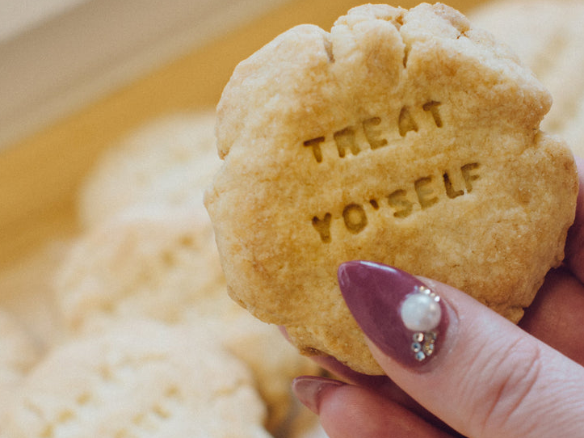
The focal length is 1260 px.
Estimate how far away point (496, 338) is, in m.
0.207
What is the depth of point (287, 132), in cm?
21.4
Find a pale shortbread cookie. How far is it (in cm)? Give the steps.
Pixel: (384, 171)
Edge pixels: (206, 200), (562, 142)
Apparent span = √((562 - 206)² + (200 - 142)²) = 361 px
Actual span ≈ 6.3 cm
Depth = focal length × actual span / apparent span = 1260 × 6.3 / 361 = 22.0 cm
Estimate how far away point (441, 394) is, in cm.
21.0
